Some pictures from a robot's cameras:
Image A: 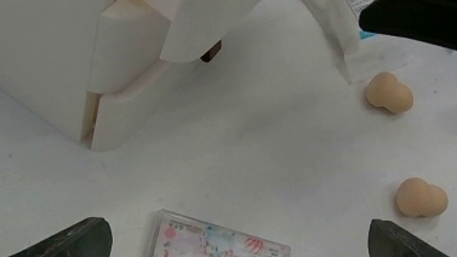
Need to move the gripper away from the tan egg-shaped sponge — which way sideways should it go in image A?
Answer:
left
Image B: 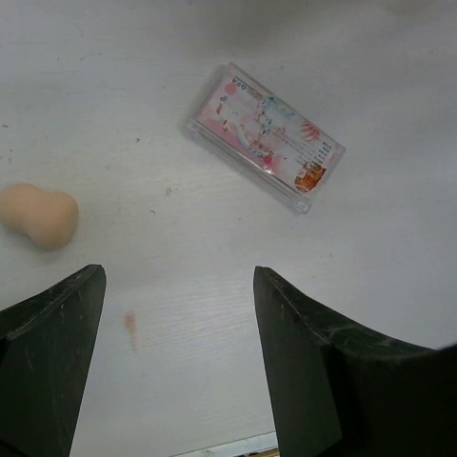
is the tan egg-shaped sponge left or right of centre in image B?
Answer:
left
